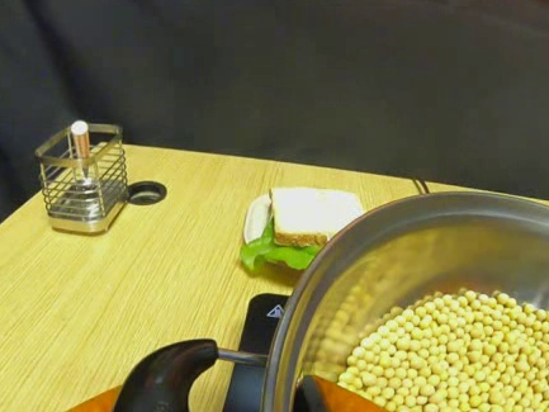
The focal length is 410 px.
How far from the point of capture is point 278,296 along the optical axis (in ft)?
0.916

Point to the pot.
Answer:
[481, 340]

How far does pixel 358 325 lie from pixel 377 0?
0.465m

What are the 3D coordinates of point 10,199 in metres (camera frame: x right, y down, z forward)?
(-0.507, -0.013, 0.656)

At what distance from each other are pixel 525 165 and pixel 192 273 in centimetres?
54.4

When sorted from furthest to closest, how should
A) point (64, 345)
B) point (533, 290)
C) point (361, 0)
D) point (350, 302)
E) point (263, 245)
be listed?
1. point (361, 0)
2. point (263, 245)
3. point (64, 345)
4. point (533, 290)
5. point (350, 302)

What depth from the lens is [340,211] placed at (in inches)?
15.65

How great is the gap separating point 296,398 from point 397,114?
509 mm

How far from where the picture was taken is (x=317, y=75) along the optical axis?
20.96 inches

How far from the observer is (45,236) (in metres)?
0.363

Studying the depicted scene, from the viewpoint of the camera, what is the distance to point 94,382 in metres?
0.230

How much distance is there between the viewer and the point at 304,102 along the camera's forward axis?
0.560 metres

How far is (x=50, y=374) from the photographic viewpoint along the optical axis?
0.225 meters

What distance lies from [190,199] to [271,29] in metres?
0.285

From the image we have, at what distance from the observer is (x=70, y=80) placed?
1.894 ft

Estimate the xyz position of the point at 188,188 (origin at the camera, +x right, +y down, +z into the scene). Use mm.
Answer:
(-107, -25, 490)

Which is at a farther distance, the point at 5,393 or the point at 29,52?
the point at 29,52

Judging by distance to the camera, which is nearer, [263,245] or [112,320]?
[112,320]

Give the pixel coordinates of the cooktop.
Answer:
(266, 330)
